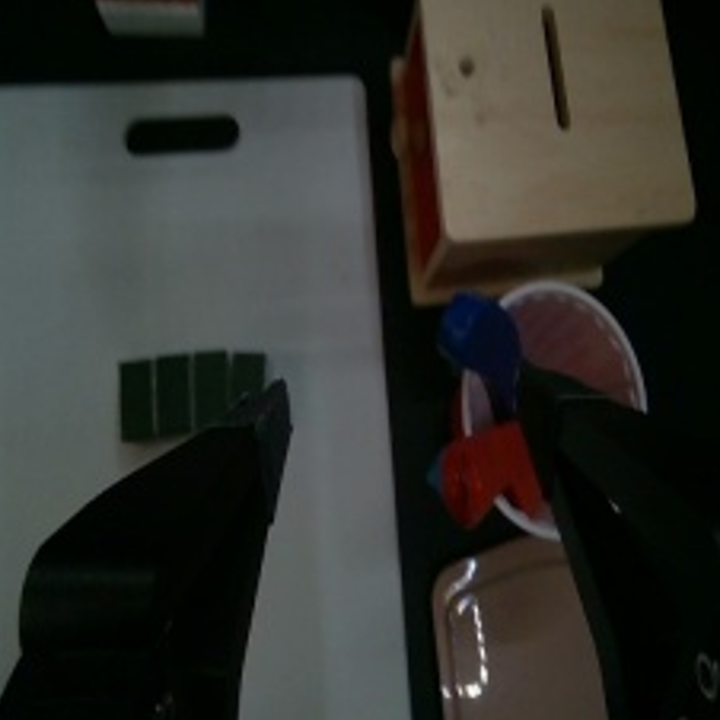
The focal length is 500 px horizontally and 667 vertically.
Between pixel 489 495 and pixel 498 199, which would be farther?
pixel 498 199

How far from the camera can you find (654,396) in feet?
1.26

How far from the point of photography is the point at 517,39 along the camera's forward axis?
0.950 feet

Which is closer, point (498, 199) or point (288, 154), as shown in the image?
point (498, 199)

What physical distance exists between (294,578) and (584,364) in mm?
219

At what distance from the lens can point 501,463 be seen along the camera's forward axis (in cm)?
22.8

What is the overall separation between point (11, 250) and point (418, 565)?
33.2 centimetres

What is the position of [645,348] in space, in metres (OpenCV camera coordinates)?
(0.228, -0.007, 0.387)

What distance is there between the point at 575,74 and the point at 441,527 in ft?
0.78

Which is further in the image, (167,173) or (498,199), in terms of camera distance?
(167,173)

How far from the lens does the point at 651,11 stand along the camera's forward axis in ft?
0.99

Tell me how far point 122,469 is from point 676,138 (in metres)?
0.39

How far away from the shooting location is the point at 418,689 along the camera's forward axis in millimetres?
341

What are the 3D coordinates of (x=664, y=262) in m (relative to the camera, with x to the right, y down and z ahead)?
(0.251, -0.060, 0.398)

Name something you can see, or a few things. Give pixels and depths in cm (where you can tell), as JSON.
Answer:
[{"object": "red cup", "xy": [565, 364]}, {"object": "sushi roll", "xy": [195, 396], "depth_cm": 33.5}, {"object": "white cutting board", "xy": [195, 285], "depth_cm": 36.3}]

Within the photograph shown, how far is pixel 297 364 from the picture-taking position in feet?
1.19

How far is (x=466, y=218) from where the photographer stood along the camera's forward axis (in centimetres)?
27.5

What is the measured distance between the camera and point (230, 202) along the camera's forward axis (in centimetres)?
37.2
